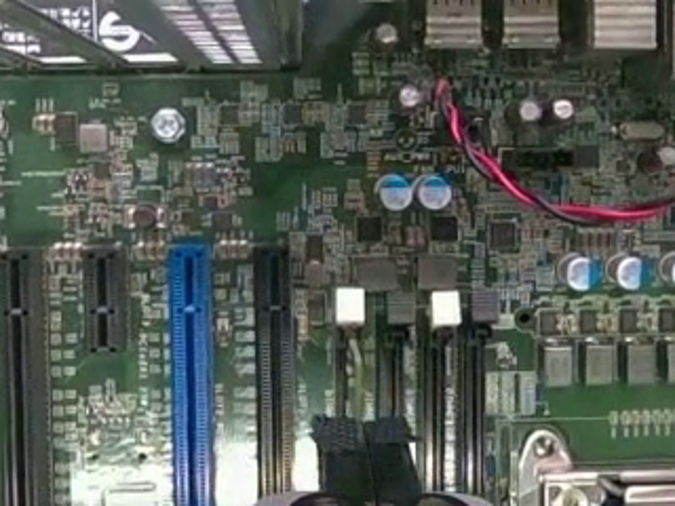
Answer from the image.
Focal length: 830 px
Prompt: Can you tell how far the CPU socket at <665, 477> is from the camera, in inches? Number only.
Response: 8.5

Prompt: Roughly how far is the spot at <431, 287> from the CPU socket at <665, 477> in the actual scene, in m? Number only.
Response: 0.078

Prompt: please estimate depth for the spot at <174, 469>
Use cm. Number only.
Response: 21.1

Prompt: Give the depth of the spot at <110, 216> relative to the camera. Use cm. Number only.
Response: 20.7

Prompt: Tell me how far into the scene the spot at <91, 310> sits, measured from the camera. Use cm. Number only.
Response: 19.9

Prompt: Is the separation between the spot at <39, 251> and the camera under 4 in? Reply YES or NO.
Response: NO.

